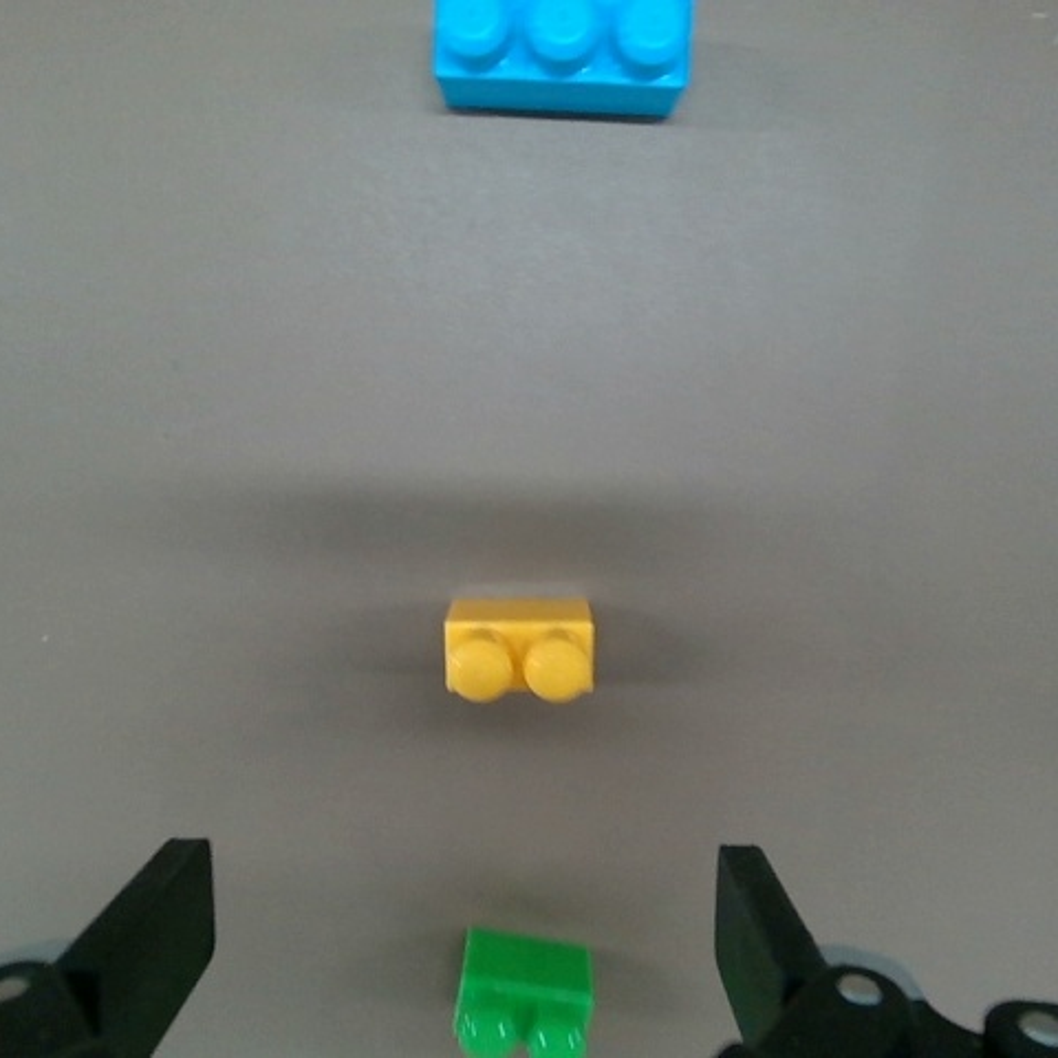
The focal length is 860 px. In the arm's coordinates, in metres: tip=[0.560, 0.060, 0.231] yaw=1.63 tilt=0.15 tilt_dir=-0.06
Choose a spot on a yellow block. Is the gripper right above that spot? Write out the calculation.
Yellow block: at (508, 644)
Going straight down, the gripper lands at: (508, 555)
Gap right in the image ≈ 0.000 m
Gap up in the image ≈ -0.028 m
Image right, in the arm's axes = (cos(yaw), sin(yaw)) = (cos(1.63), sin(1.63)) = (-0.059, 0.998)
Image up, in the arm's axes = (-sin(yaw), cos(yaw)) = (-0.998, -0.059)
Move = gap right · image right + gap up · image up = 0.000 · (-0.059, 0.998) + (-0.028) · (-0.998, -0.059) = (0.028, 0.002) m
New position = tip + move = (0.560, 0.060) + (0.028, 0.002) = (0.588, 0.062) m
Length of the move = √(0.028² + 0.002²) = 0.028 m
Lined up (within 0.02 m)? 0.028 ≥ 0.02, so no
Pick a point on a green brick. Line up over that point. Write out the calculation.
Green brick: at (527, 986)
Going straight down, the gripper lands at: (508, 555)
Gap right in the image ≈ 0.006 m
Gap up in the image ≈ -0.198 m
Image right, in the arm's axes = (cos(yaw), sin(yaw)) = (cos(1.63), sin(1.63)) = (-0.059, 0.998)
Image up, in the arm's axes = (-sin(yaw), cos(yaw)) = (-0.998, -0.059)
Move = gap right · image right + gap up · image up = 0.006 · (-0.059, 0.998) + (-0.198) · (-0.998, -0.059) = (0.197, 0.018) m
New position = tip + move = (0.560, 0.060) + (0.197, 0.018) = (0.757, 0.078) m
Length of the move = √(0.197² + 0.018²) = 0.198 m
Lined up before the move (within 0.02 m)? 0.198 ≥ 0.02, so no
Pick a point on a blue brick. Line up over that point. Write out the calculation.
Blue brick: at (567, 56)
Going straight down, the gripper lands at: (508, 555)
Gap right in the image ≈ 0.027 m
Gap up in the image ≈ 0.194 m
Image right, in the arm's axes = (cos(yaw), sin(yaw)) = (cos(1.63), sin(1.63)) = (-0.059, 0.998)
Image up, in the arm's axes = (-sin(yaw), cos(yaw)) = (-0.998, -0.059)
Move = gap right · image right + gap up · image up = 0.027 · (-0.059, 0.998) + 0.194 · (-0.998, -0.059) = (-0.195, 0.016) m
New position = tip + move = (0.560, 0.060) + (-0.195, 0.016) = (0.365, 0.076) m
Length of the move = √((-0.195)² + 0.016²) = 0.196 m
Lined up before the move (within 0.02 m)? 0.196 ≥ 0.02, so no
